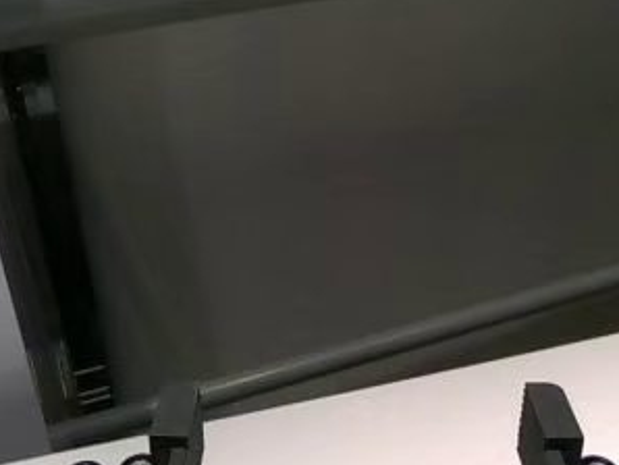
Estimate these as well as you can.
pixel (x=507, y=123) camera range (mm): 949
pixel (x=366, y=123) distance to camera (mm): 894
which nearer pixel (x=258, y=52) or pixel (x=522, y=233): pixel (x=258, y=52)
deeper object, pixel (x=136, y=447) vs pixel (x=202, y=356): pixel (x=202, y=356)
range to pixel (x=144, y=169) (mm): 844
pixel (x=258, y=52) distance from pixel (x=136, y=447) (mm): 495
